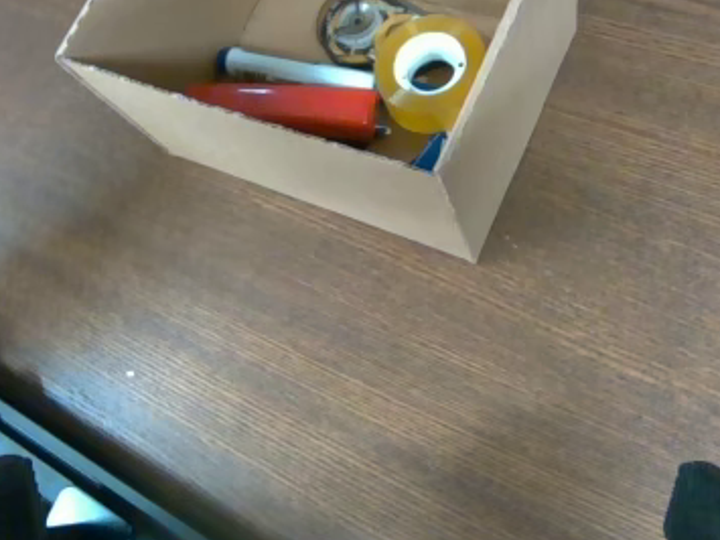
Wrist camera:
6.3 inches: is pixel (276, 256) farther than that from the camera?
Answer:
Yes
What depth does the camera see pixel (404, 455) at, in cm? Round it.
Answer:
30 centimeters
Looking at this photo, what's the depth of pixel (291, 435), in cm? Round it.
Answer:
32 centimeters
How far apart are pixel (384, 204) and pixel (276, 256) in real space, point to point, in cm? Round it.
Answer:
9 centimeters
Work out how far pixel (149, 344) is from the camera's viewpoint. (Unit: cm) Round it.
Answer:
35 centimeters
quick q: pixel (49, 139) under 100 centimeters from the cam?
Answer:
Yes
